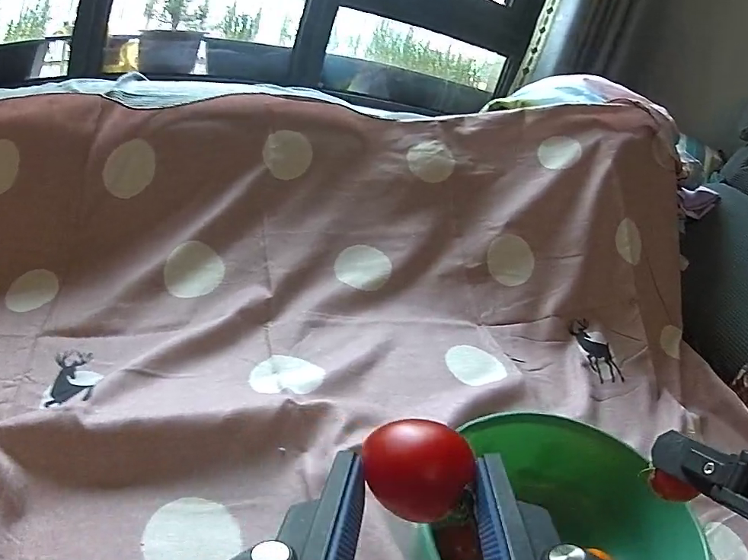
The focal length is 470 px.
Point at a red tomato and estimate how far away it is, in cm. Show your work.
Position in the image: (416, 462)
Endpoints: (379, 427), (456, 504)
Span in the image = sqrt((456 - 379)^2 + (504 - 427)^2) = 109 px
True span: about 3.0 cm
Depth = focal length * true span / span in the image = 470 * 3.0 / 109 = 12.9 cm
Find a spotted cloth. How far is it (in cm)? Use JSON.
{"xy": [111, 335], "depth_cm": 36.7}
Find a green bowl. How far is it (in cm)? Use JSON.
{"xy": [568, 469], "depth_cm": 35.1}
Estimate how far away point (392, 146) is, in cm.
59.5
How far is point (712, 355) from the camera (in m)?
0.65
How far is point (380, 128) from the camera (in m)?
0.60
